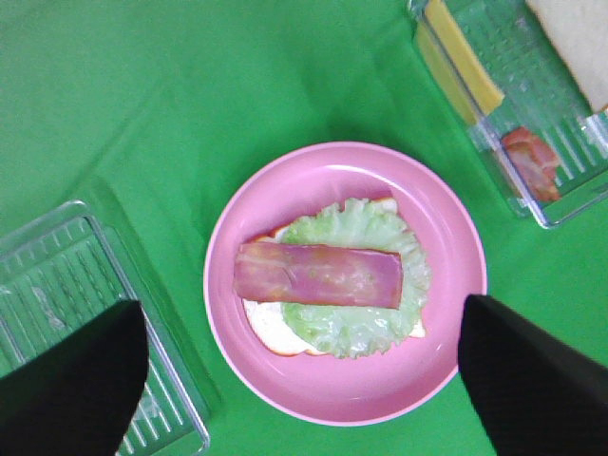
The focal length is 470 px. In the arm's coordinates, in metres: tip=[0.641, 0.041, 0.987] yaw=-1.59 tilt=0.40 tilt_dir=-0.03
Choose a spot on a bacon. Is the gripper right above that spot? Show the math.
Bacon: at (318, 275)
Where the gripper would land: (293, 262)
Offset right in the image: about 0.018 m
Offset up in the image: about -0.010 m
Image right, in the arm's axes = (cos(yaw), sin(yaw)) = (cos(-1.59), sin(-1.59)) = (-0.019, -1.000)
Image up, in the arm's axes = (-sin(yaw), cos(yaw)) = (1.000, -0.019)
Move = offset right * image right + offset up * image up = 0.018 * (-0.019, -1.000) + (-0.010) * (1.000, -0.019) = (-0.010, -0.018) m
New position = tip + move = (0.641, 0.041) + (-0.010, -0.018) = (0.631, 0.023) m
Distance to move = sqrt((-0.010)^2 + (-0.018)^2) = 0.021 m
Lined up (within 0.02 m)? 0.021 >= 0.02, so no
